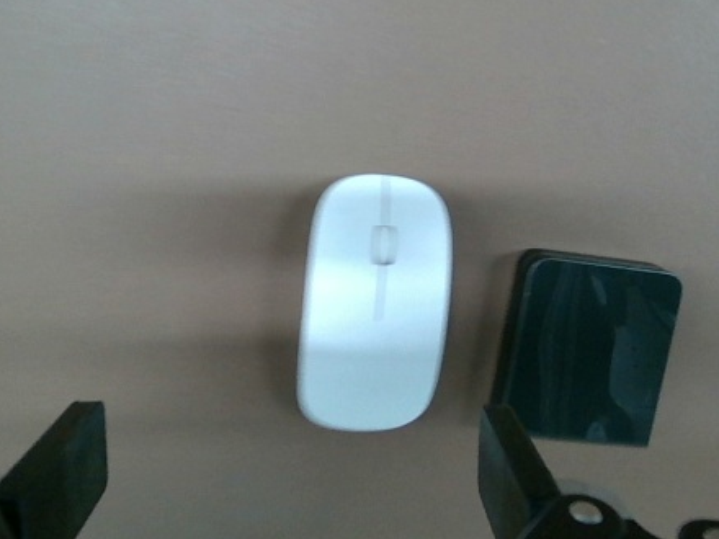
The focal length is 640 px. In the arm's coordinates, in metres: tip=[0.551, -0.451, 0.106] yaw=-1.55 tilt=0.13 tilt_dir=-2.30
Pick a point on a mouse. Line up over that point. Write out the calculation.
Mouse: pixel (378, 288)
Where the gripper would land: (285, 278)
Offset right in the image ≈ 0.038 m
Offset up in the image ≈ 0.000 m
Image right, in the arm's axes = (cos(yaw), sin(yaw)) = (cos(-1.55), sin(-1.55)) = (0.021, -1.000)
Image up, in the arm's axes = (-sin(yaw), cos(yaw)) = (1.000, 0.021)
Move = offset right × image right + offset up × image up = 0.038 × (0.021, -1.000) + 0.000 × (1.000, 0.021) = (0.001, -0.038) m
Goal = tip + move = (0.551, -0.451) + (0.001, -0.038) = (0.552, -0.489) m
Length of the move = √(0.001² + (-0.038)²) = 0.038 m
Lined up already (within 0.02 m)? 0.038 ≥ 0.02, so no
